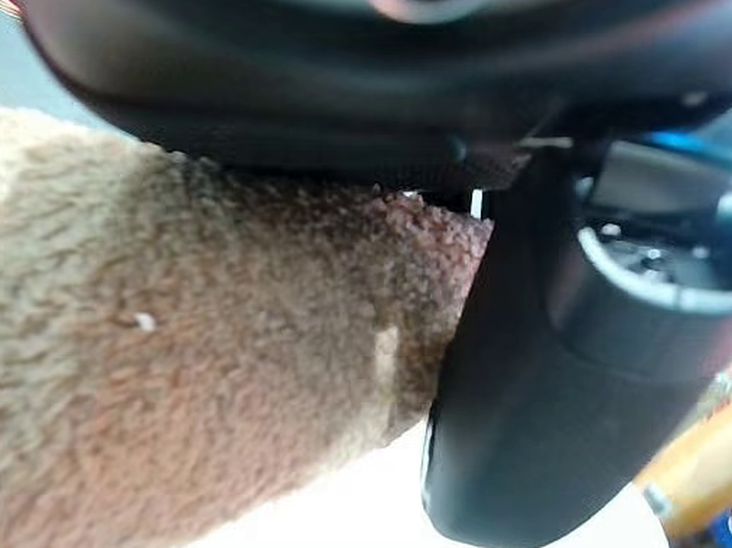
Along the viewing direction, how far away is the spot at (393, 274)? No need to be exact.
8 centimetres
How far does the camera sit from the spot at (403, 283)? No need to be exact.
8 centimetres
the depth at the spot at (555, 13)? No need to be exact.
4 centimetres
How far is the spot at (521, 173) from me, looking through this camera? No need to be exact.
6 centimetres
